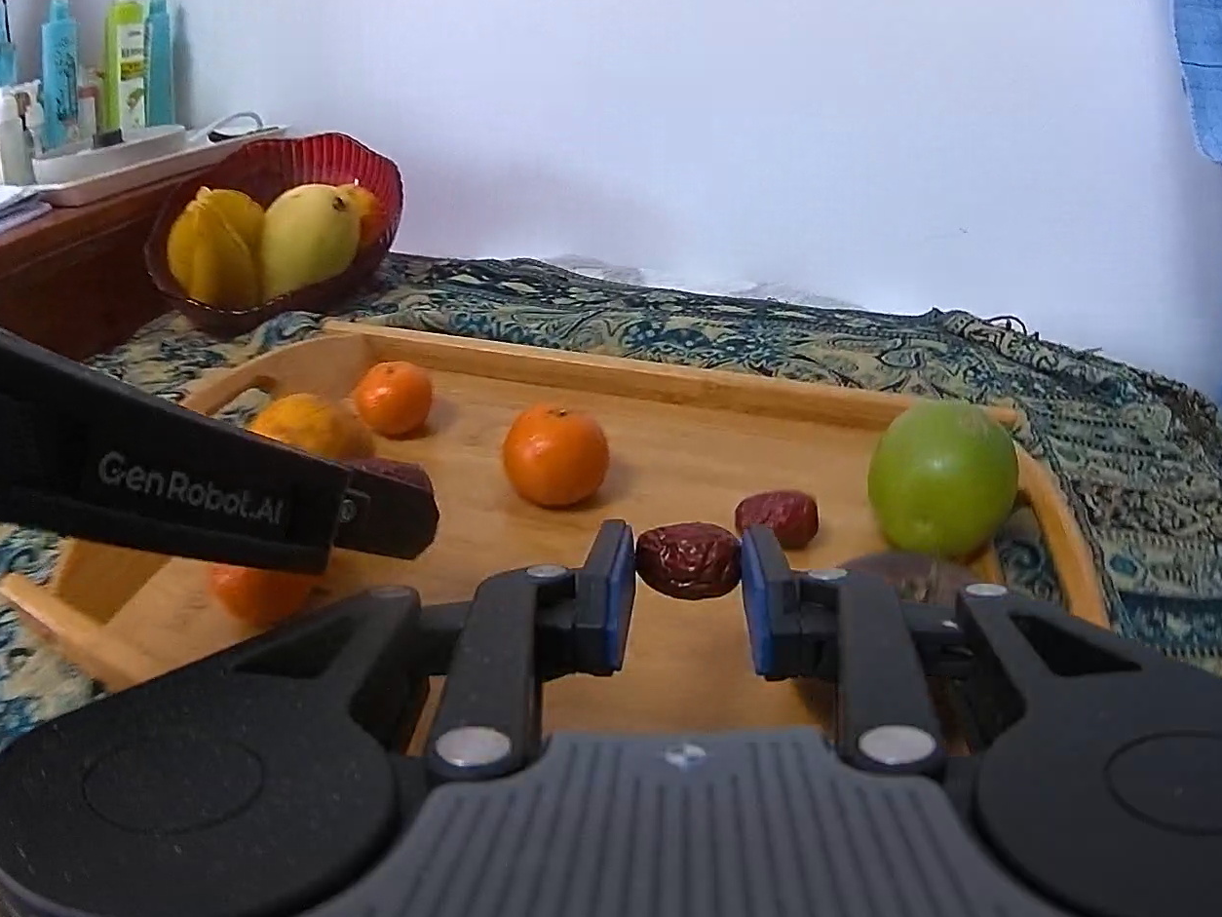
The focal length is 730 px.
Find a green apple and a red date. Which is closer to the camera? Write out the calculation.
Green apple: at (942, 470), depth ≈ 24.2 cm
Red date: at (688, 561), depth ≈ 14.0 cm
Comparison: 14.0 < 24.2
Closer to the camera: red date
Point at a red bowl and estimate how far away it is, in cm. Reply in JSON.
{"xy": [271, 166], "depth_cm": 55.4}
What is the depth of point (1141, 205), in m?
0.557
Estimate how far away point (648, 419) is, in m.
0.346
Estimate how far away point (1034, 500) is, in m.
0.255
